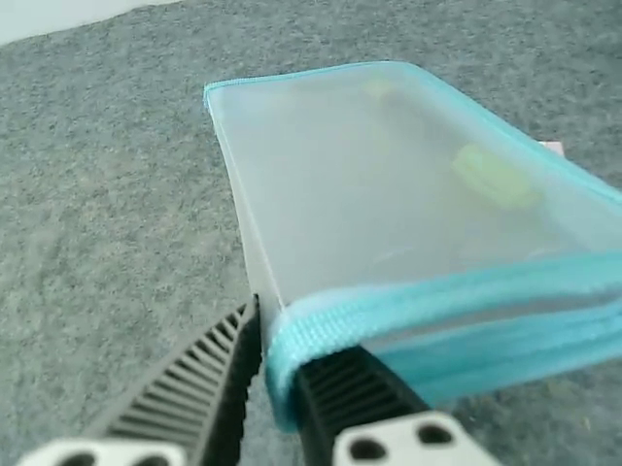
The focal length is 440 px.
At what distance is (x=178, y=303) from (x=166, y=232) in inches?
1.61

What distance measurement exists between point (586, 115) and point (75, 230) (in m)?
0.267

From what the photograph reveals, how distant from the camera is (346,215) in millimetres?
195

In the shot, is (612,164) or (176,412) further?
(612,164)

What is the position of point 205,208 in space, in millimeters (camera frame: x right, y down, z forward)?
(-54, -14, 228)

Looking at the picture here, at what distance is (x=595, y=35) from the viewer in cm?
24.0

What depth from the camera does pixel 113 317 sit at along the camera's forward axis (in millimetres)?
206

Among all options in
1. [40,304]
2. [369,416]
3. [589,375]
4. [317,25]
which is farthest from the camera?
[317,25]

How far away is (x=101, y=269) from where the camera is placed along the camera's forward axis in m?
0.220

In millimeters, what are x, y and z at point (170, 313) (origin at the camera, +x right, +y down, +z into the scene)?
(-64, 36, 202)

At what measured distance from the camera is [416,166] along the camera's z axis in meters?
0.211

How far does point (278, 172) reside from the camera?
0.214 metres

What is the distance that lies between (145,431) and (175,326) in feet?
0.410

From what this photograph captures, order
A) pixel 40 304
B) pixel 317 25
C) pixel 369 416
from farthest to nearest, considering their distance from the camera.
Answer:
pixel 317 25 → pixel 40 304 → pixel 369 416

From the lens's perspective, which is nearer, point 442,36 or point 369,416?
point 369,416

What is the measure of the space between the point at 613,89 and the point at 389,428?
0.224m

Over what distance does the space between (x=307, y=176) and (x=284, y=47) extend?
0.436 ft

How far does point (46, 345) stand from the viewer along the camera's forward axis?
8.05 inches

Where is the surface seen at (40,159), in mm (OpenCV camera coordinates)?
(-164, -46, 268)

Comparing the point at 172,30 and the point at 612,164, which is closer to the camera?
the point at 612,164

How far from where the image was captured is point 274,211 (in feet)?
0.651

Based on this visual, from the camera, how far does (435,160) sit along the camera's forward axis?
8.38 inches

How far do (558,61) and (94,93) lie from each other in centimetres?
28.4
